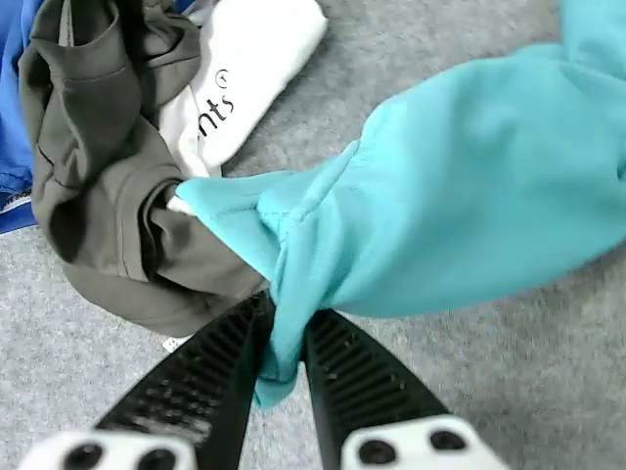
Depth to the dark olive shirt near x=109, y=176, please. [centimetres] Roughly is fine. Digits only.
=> 26
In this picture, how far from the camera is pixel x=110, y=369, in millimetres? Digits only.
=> 328
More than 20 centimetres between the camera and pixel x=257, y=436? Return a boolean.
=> true
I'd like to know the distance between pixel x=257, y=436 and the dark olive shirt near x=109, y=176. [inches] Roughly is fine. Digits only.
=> 8
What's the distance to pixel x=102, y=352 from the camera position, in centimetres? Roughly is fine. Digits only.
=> 33
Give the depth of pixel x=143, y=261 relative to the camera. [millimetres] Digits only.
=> 259
